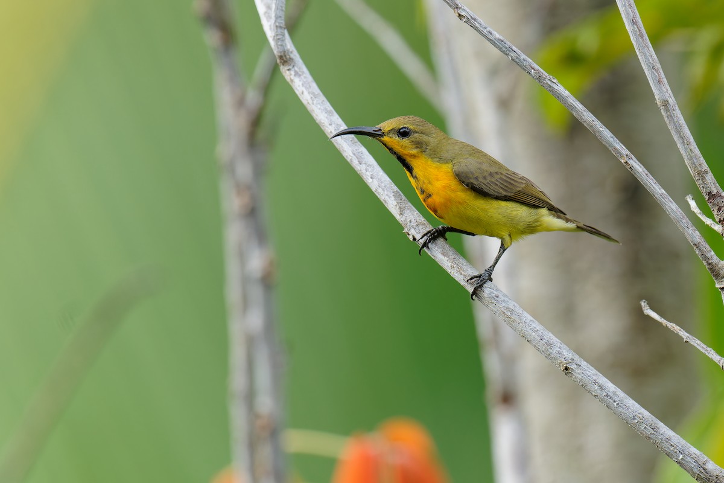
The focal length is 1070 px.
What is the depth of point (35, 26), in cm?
48.6
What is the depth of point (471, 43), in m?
0.46
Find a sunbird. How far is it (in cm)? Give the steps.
Pixel: (469, 188)
Edge pixels: (343, 129), (616, 242)
Span in pixels = sqrt((616 - 343)^2 + (242 - 129)^2) = 295 px
Actual span ≈ 10.4 cm
Depth = focal length * actual span / span in pixels = 1070 * 10.4 / 295 = 37.7 cm
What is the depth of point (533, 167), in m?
0.48
